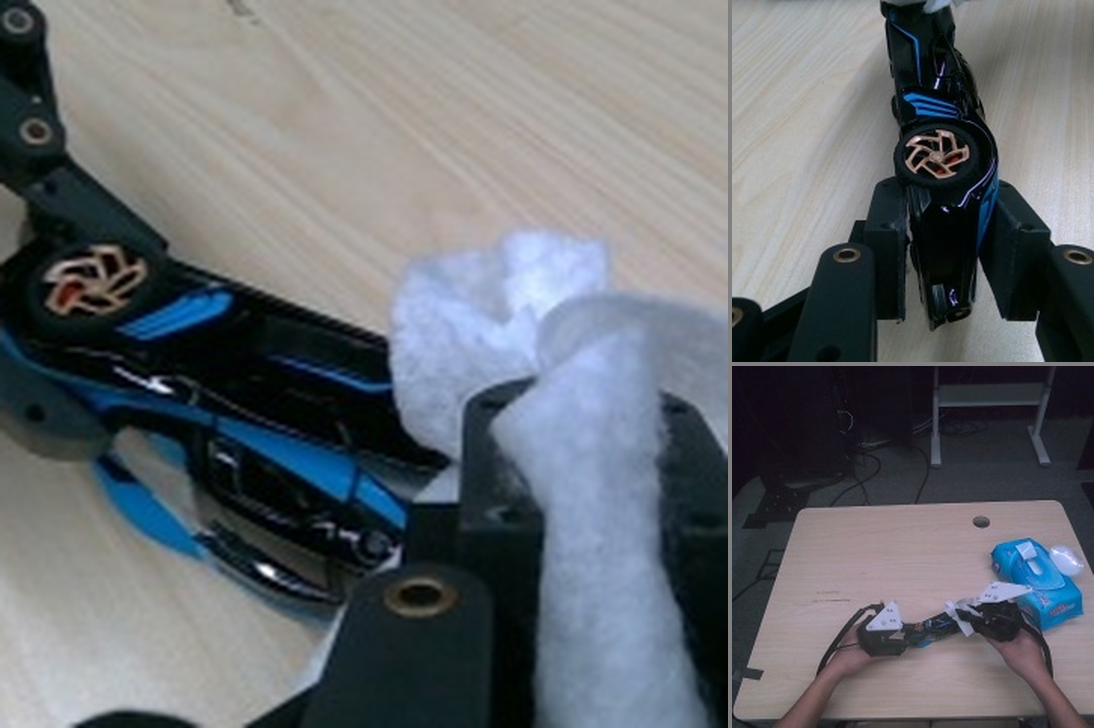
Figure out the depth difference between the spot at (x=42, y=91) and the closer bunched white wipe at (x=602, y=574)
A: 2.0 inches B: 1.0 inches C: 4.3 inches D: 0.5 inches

C

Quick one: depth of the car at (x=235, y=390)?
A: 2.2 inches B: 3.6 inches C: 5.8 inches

C

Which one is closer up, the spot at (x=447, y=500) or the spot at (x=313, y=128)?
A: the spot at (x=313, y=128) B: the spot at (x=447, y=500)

B

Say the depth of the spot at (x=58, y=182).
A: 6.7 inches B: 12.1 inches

A

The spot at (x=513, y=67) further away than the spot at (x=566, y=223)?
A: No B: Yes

B

